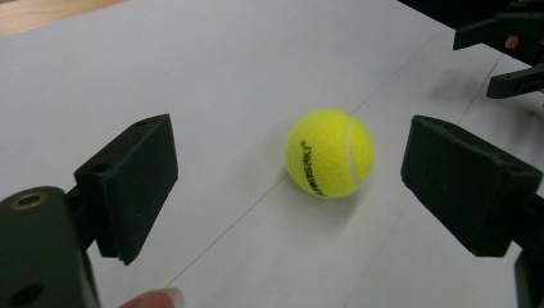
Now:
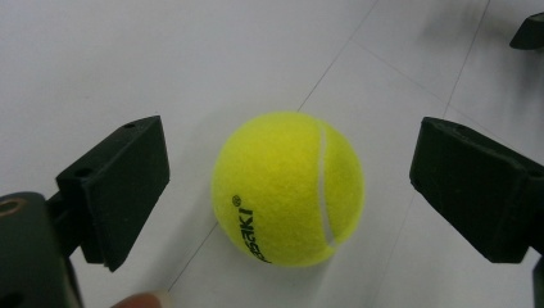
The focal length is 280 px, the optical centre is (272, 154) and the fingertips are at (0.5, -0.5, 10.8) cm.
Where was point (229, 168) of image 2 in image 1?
[299, 129]
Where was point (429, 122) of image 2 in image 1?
[418, 120]
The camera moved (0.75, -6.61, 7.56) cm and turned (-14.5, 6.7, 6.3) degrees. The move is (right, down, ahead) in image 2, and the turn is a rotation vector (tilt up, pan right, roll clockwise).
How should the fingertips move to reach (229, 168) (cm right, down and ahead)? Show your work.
Same point in image 1: (299, 129)
Lens distortion: small
With the camera's turn undone = (299, 129) rotated by (14.5, -6.7, -6.3) degrees = (260, 53)
Parallax in y = 53 - 168 = -115 px
Pixels from centre = 53 - 154 = -101 px
Depth = (focal length * move down - pixels from centre * move ahead) / parallax = (280 * (-6.61) - (-101) * 7.56) / (-115) = (-1850.8 - (-763.56)) / (-115) = -1087.24 / (-115) = 9.5 cm
Right of the camera = (x - centre x) * depth / focal length = (229 - 272) * 9.5 / 280 = -1.5 cm
Down from the camera = (y - centre y) * depth / focal length = (168 - 154) * 9.5 / 280 = 0.5 cm
From the fingertips = (right, down, depth) - fingertips = (-1.5, 0.5, 9.5) - (0.5, -0.5, 10.8) = (-2.0, 1.0, -1.3) cm
Between the fingers? yes
